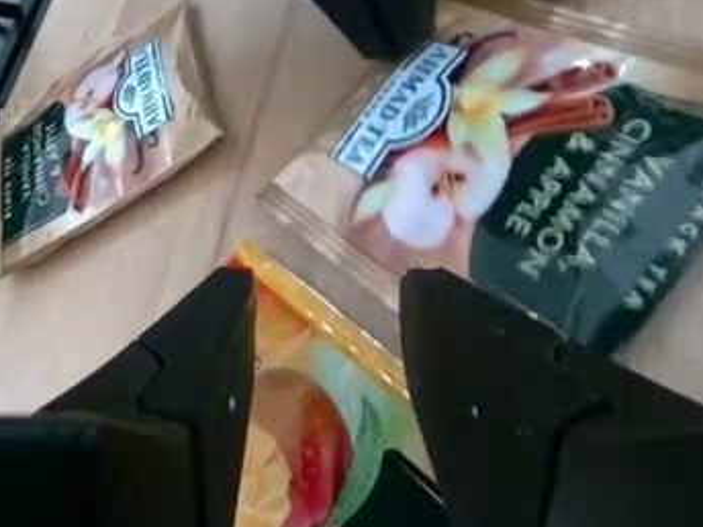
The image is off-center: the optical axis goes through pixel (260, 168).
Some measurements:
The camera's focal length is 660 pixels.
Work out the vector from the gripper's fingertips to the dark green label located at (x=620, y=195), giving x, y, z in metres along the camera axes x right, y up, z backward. [0.042, 0.014, 0.013]
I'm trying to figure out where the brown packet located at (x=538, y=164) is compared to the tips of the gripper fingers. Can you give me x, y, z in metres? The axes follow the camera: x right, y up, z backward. [0.033, 0.019, 0.004]
